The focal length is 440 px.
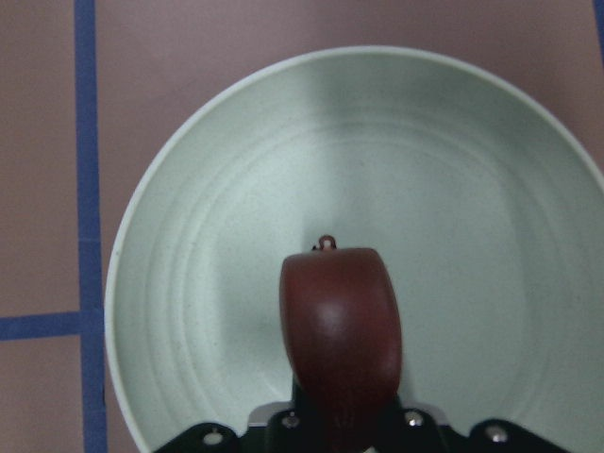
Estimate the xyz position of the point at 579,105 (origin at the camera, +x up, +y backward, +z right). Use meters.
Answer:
(0.054, -0.196, 0.123)

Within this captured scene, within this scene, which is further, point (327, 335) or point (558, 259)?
point (558, 259)

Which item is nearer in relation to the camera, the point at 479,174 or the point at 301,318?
the point at 301,318

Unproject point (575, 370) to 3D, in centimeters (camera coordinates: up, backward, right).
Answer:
(-5.8, -17.3, 10.7)

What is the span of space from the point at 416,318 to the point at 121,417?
0.425 feet

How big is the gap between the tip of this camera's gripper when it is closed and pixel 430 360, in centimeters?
4.5

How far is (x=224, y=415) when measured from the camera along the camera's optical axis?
0.574ft

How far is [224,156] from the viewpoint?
181 mm

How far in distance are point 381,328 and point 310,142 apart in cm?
9.1

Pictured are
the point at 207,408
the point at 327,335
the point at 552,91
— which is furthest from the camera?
the point at 552,91

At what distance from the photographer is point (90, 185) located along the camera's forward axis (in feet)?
0.629

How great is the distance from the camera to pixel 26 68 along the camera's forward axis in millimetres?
197

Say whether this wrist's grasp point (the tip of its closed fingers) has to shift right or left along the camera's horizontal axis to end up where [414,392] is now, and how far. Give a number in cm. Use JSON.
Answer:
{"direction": "right", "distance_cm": 3.3}

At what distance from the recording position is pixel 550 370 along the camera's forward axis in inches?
6.96

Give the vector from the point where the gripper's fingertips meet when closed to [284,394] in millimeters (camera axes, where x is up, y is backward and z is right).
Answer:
(-11, -18, -21)

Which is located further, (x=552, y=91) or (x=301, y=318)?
(x=552, y=91)

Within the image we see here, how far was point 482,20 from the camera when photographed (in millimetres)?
200

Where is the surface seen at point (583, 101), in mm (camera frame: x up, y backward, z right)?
(56, -196, 125)

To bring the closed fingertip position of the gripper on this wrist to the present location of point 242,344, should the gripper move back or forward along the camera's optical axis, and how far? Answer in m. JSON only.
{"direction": "forward", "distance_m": 0.020}

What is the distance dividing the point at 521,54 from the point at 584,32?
0.105 feet

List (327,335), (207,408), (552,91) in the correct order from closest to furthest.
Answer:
1. (327,335)
2. (207,408)
3. (552,91)

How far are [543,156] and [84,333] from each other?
0.672 feet

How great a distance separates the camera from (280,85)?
0.176 meters

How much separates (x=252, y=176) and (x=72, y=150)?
3.23 inches

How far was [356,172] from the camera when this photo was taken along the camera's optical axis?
19.0 cm

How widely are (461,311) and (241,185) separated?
107mm

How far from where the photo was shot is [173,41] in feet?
0.652
